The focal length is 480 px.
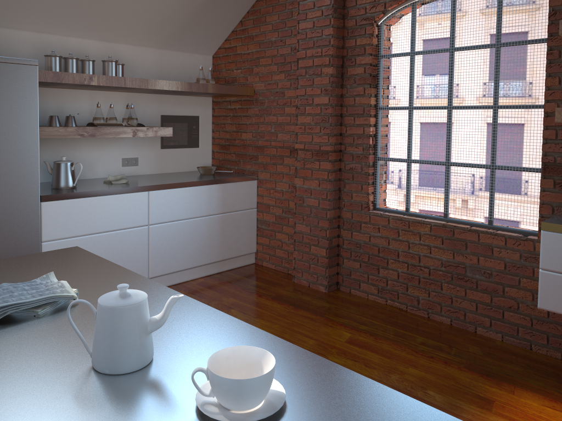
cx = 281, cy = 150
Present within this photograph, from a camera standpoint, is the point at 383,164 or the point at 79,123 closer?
the point at 383,164

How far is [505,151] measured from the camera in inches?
252

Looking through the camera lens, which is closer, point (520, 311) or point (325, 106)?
point (520, 311)

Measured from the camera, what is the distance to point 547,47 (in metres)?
2.87

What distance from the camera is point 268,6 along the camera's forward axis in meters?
4.51

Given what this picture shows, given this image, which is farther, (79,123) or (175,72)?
(175,72)

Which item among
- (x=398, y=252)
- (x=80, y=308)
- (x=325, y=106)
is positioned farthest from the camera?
(x=325, y=106)

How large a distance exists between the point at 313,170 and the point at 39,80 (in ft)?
7.00

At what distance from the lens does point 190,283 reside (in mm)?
4104

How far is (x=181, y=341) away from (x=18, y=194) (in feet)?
8.43

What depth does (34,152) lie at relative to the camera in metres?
3.20

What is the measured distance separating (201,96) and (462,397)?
11.7 feet

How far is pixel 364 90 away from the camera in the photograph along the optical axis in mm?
3779

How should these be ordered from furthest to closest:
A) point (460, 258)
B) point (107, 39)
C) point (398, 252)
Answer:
point (107, 39) → point (398, 252) → point (460, 258)

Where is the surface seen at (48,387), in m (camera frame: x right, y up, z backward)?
(-0.42, -0.42, -0.86)

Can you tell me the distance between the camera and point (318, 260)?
13.1ft

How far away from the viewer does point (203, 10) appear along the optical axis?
4.42 metres

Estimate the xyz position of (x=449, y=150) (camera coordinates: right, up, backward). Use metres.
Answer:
(1.17, 0.00, -3.37)

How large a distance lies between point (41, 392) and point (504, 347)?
9.60ft

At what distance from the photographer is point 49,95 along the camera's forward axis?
12.9 feet

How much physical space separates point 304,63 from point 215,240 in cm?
176

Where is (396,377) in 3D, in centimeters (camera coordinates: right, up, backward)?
(63, -124, -263)

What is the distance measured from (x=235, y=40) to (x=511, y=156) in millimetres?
3981
